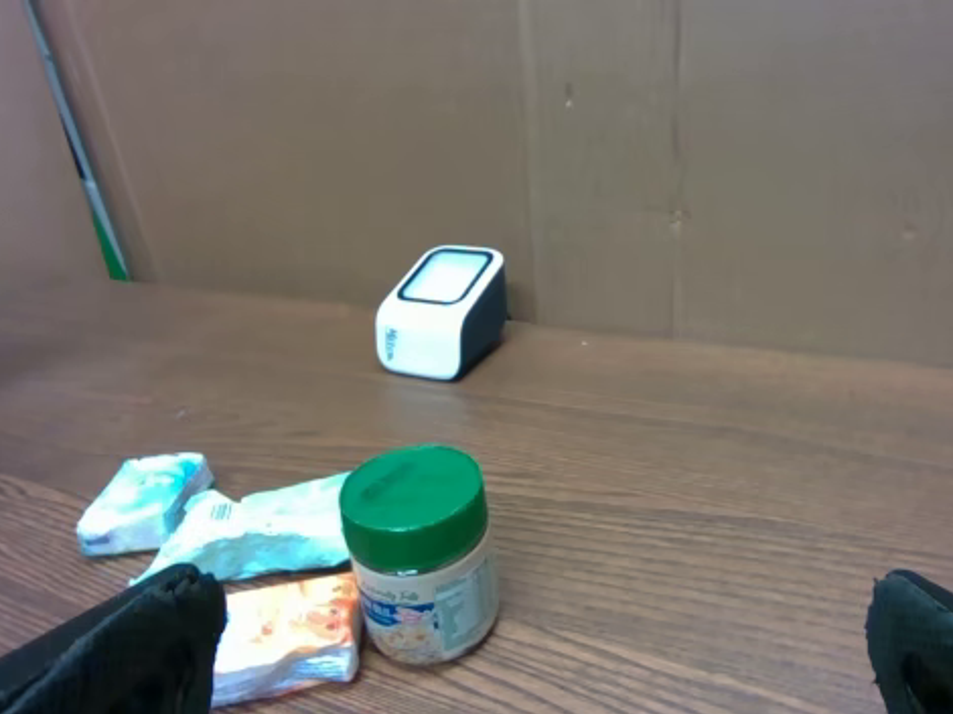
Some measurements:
Query: In this image, how far are the gripper's fingertips from the green-lidded jar at x=412, y=500, in meters? Answer in a sentence.
Result: The distance separating the green-lidded jar at x=412, y=500 from the fingertips is 0.209 metres.
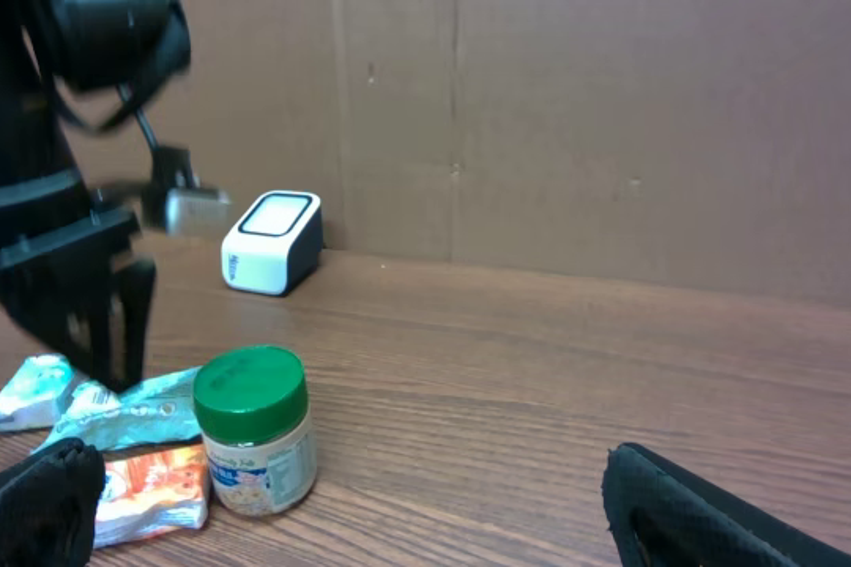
Query: In this image, how far are the gripper's fingertips from the green-lidded jar at x=249, y=388, in meters? Answer in a sentence.
Result: The distance separating the green-lidded jar at x=249, y=388 from the fingertips is 0.209 metres.
